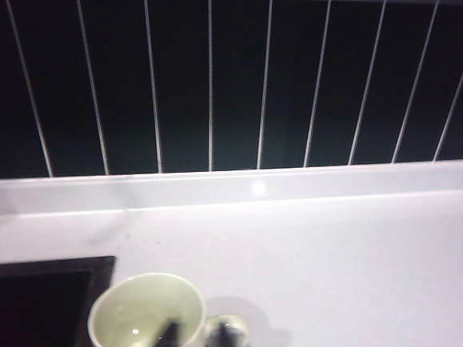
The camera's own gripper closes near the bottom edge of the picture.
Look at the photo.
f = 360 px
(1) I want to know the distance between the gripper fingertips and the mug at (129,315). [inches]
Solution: 10.6
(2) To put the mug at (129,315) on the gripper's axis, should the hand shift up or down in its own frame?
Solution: down
